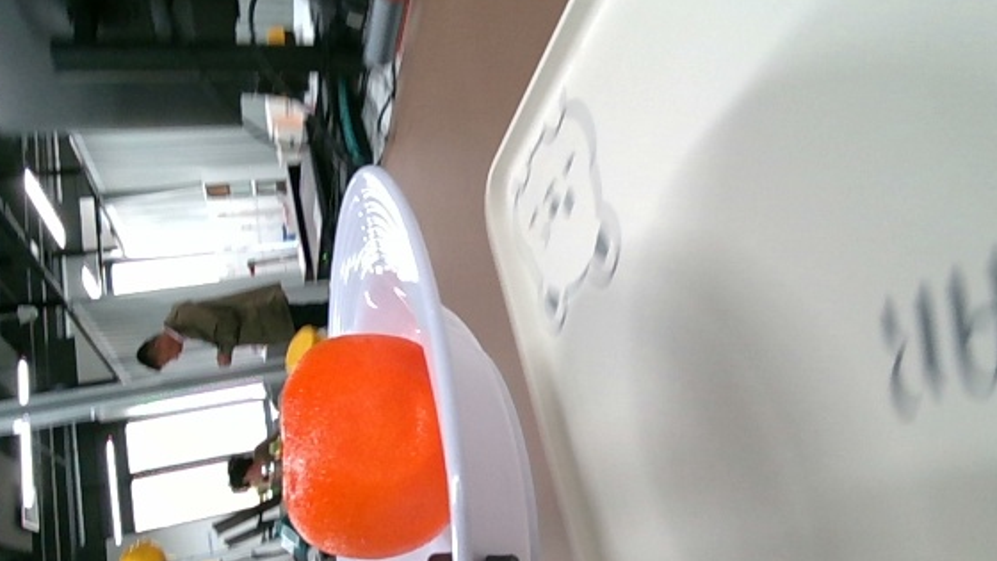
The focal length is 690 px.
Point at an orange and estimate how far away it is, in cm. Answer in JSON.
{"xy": [364, 462], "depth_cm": 19.6}
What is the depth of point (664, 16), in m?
0.261
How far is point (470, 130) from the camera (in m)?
0.497
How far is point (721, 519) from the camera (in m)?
0.274
